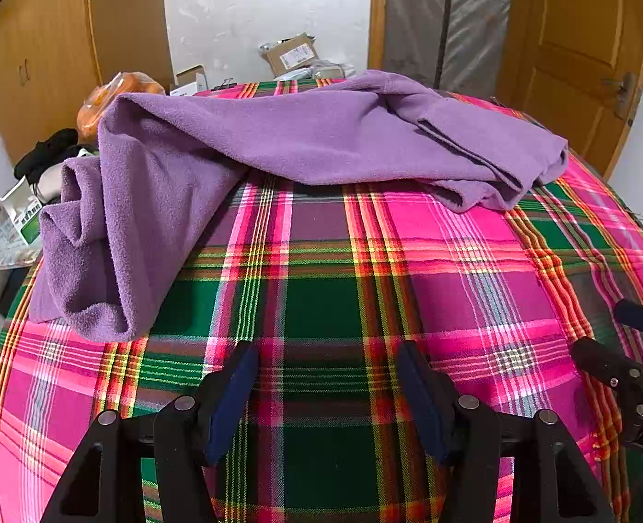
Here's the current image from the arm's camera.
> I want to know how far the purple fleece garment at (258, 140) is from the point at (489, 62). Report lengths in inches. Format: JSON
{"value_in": 71.4}
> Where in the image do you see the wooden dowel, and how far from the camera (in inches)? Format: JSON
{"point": null, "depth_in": null}
